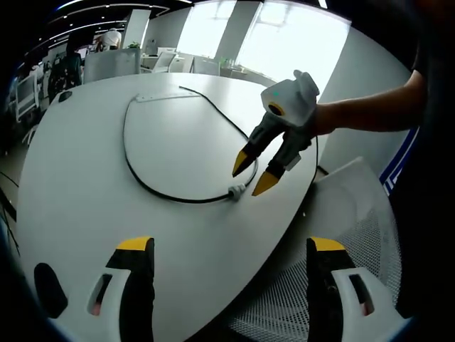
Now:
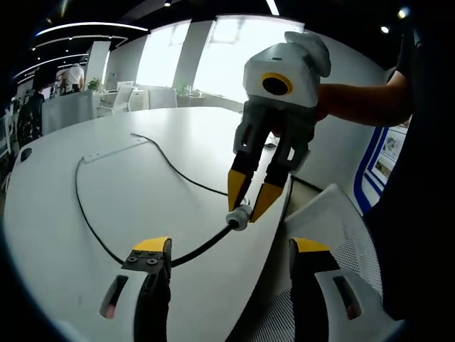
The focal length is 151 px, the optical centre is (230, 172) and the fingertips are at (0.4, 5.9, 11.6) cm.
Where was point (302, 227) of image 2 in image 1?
[330, 190]
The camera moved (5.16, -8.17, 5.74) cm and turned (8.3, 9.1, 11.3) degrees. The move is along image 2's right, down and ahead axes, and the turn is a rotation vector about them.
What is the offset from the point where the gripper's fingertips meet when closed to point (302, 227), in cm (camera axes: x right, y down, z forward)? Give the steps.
In image 1: (330, 190)
Lens distortion: too large to triangulate
Depth ~ 30.6 cm
Right of the camera ~ 16.9 cm
Down from the camera ~ 12.8 cm
Offset = (right, down, depth) - fingertips = (16.9, 12.8, 30.6) - (0.4, 5.9, 11.6) = (16.5, 6.9, 19.0) cm
Between the fingers? no
